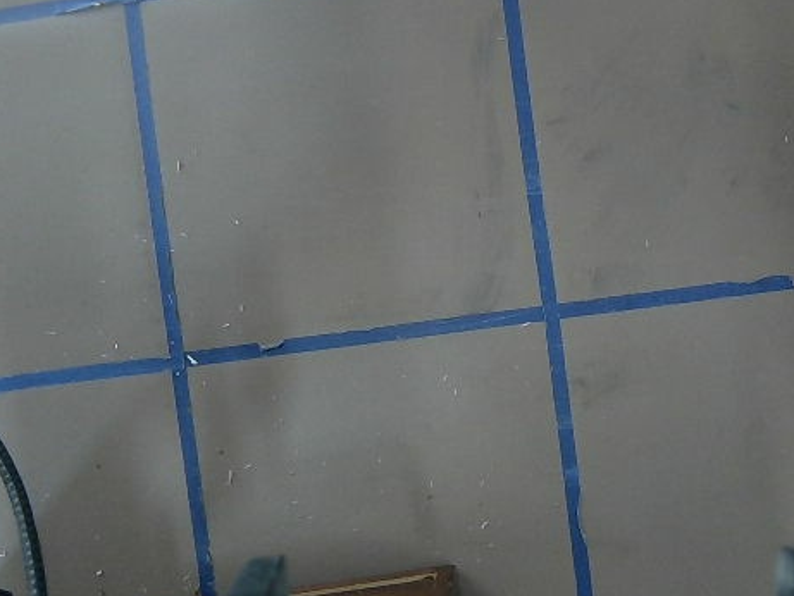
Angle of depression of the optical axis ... 83°
